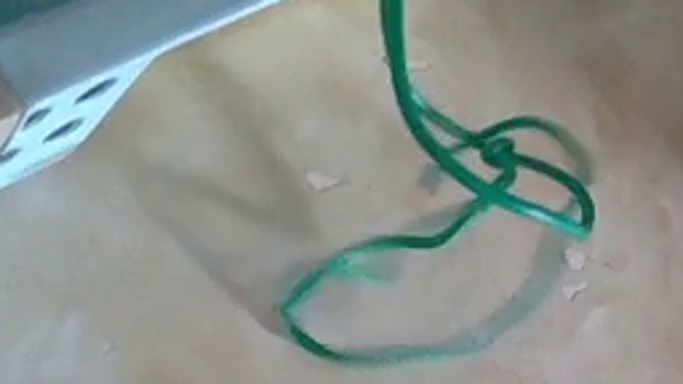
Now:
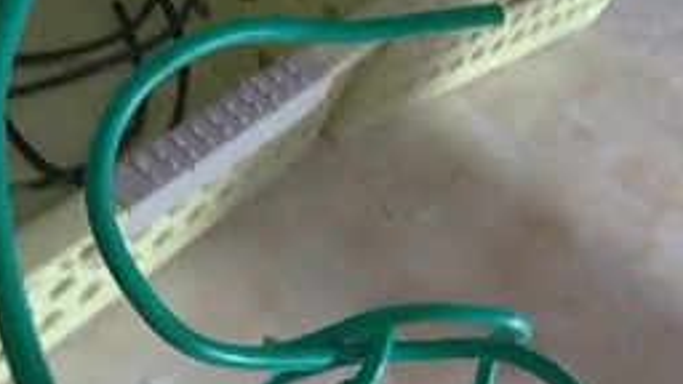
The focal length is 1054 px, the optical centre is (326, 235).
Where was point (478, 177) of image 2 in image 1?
out of view
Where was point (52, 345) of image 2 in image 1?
out of view
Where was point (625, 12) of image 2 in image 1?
out of view
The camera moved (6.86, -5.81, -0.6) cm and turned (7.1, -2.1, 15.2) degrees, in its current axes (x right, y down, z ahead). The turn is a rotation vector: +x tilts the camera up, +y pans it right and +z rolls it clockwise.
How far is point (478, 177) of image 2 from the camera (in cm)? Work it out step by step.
Match in image 1: out of view, so can't triangulate
Depth ≈ 40.6 cm
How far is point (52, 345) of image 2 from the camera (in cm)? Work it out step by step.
Match in image 1: out of view, so can't triangulate
Depth ≈ 28.6 cm
